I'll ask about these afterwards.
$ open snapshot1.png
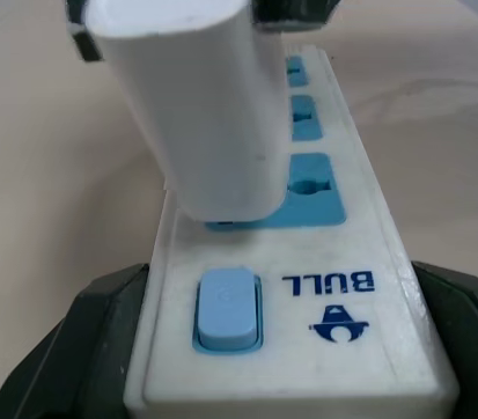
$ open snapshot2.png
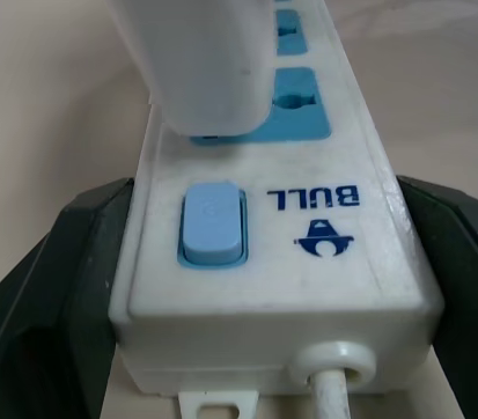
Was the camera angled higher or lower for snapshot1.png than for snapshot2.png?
Higher

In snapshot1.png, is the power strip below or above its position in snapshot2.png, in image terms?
Below

